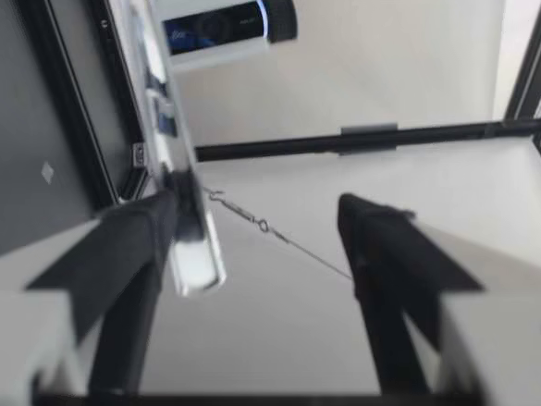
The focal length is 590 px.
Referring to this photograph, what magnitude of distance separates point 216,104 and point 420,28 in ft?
1.129

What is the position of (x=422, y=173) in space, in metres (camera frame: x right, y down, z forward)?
(0.241, -0.047, 0.943)

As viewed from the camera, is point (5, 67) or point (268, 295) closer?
point (5, 67)

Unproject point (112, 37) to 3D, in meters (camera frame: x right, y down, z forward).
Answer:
(-0.228, -0.239, 0.847)

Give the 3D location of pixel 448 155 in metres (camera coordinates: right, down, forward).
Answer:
(0.283, -0.075, 0.943)

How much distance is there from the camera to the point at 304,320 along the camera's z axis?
91.6 cm

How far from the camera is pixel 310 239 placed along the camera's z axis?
3.094ft

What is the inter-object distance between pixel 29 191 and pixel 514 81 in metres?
0.736

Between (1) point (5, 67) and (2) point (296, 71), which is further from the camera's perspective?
(2) point (296, 71)

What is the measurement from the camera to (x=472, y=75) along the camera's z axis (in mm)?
942

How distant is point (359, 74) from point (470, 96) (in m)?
0.180

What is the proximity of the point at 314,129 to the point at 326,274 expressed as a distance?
0.234 metres

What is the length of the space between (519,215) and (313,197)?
1.066 feet

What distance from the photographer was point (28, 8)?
0.622m

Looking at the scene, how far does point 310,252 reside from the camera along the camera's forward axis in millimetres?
938

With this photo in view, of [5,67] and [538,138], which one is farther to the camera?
[538,138]

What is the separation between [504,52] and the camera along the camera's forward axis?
3.025ft

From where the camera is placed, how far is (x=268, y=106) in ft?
3.152

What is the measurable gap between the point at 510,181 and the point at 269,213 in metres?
0.385

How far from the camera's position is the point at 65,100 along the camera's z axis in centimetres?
69.3

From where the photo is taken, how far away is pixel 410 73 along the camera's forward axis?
0.946 metres
